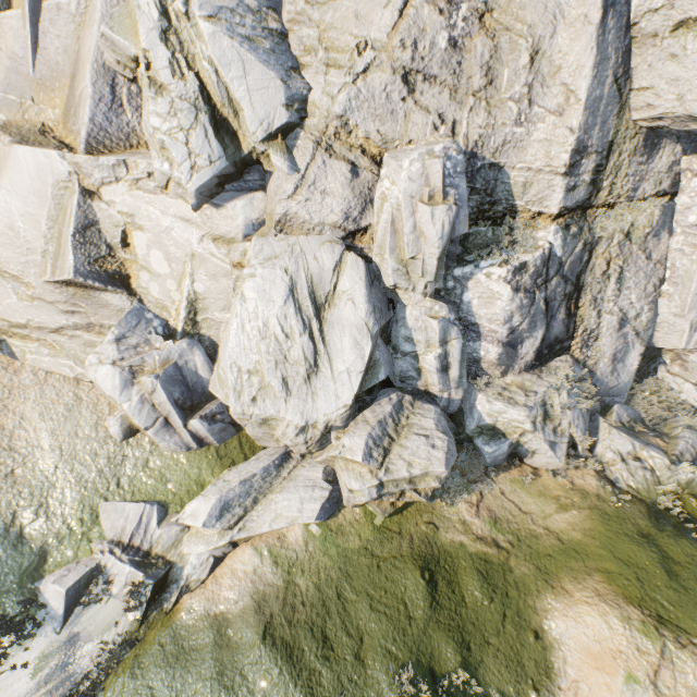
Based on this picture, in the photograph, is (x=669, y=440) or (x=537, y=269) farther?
(x=669, y=440)

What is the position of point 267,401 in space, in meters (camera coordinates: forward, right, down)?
(10.53, -2.45, 1.60)

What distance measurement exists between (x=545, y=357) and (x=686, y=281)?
16.2ft

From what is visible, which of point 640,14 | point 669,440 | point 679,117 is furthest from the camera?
point 669,440

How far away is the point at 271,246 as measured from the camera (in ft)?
35.4

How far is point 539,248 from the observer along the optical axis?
1055 centimetres

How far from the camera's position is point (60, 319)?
11.9 metres

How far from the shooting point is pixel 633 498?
34.8 feet

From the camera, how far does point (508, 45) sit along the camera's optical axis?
9.47 m

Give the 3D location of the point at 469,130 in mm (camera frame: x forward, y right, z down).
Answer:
(10086, 3514, -6319)

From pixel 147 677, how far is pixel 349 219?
1316cm

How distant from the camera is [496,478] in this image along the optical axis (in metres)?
11.3

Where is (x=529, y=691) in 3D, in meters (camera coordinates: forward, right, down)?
(8.19, 4.26, 8.05)

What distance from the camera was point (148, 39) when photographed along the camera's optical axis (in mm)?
9188

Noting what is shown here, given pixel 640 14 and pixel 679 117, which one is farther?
pixel 679 117

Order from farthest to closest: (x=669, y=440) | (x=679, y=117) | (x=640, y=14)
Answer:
1. (x=669, y=440)
2. (x=679, y=117)
3. (x=640, y=14)

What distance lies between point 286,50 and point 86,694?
1799 centimetres

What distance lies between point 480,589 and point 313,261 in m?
10.3

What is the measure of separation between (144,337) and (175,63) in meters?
7.89

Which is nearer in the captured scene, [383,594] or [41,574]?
[383,594]

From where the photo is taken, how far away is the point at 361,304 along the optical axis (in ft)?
33.9

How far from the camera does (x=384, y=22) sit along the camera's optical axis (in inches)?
370

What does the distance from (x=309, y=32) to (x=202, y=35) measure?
2.98 meters
